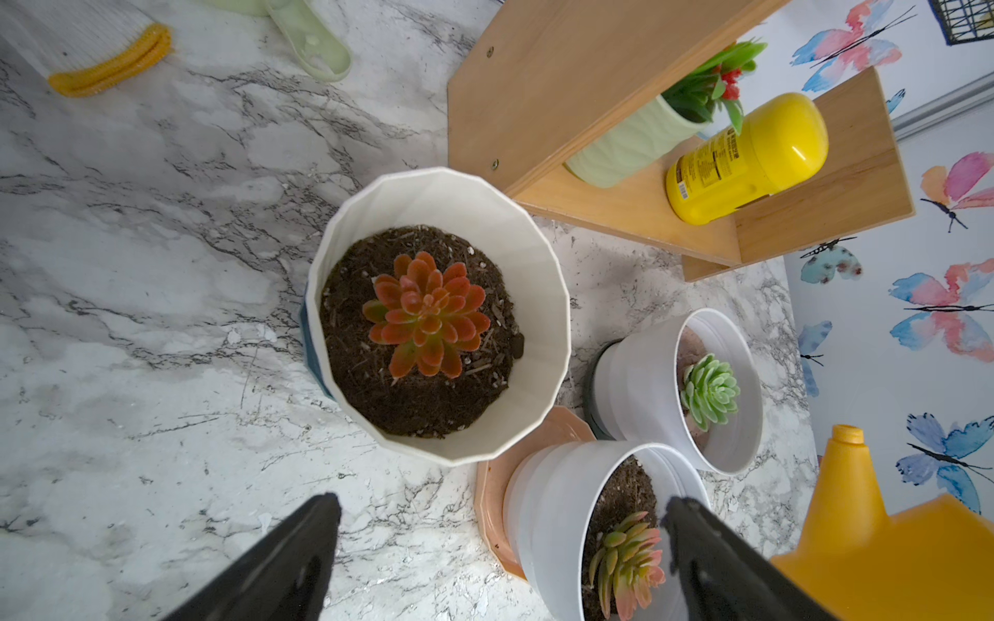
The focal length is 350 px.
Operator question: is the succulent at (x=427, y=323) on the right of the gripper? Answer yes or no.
no

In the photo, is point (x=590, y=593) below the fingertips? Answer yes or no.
Yes.

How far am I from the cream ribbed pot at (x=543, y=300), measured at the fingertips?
That's about 14.3 cm.

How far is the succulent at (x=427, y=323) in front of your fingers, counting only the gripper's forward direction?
9.5 cm in the pointing direction.

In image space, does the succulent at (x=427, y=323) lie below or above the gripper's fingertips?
In the frame, the succulent at (x=427, y=323) is above the gripper's fingertips.

